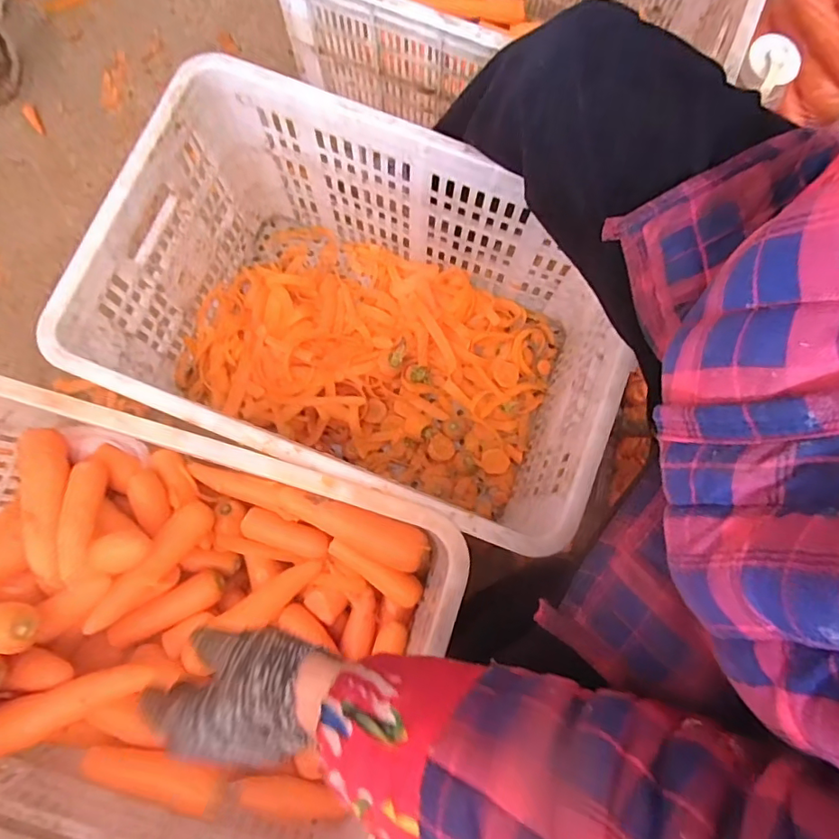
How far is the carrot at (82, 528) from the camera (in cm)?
56.5
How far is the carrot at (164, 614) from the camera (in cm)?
57.5
